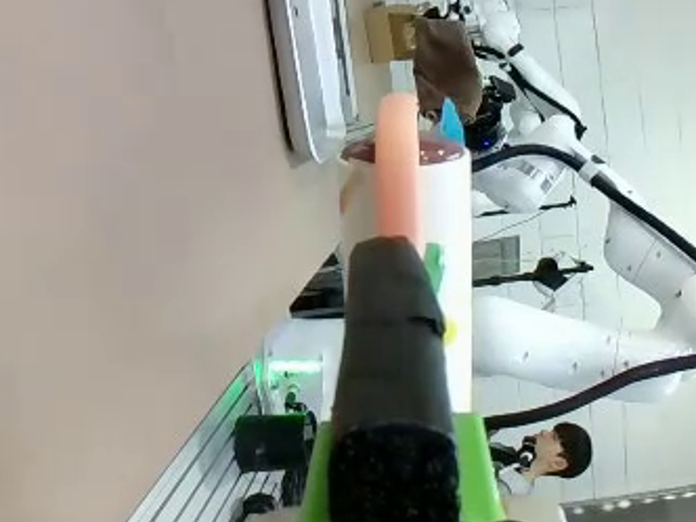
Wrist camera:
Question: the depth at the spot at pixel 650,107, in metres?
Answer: around 3.821 m

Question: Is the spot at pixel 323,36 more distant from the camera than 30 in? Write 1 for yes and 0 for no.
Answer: 1

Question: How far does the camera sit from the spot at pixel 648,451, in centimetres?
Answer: around 424.4 cm

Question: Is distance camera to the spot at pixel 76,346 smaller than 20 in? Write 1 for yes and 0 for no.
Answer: 1

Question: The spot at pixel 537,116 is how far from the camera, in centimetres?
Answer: around 129.9 cm

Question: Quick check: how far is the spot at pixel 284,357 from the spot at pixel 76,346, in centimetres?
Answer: around 76.6 cm

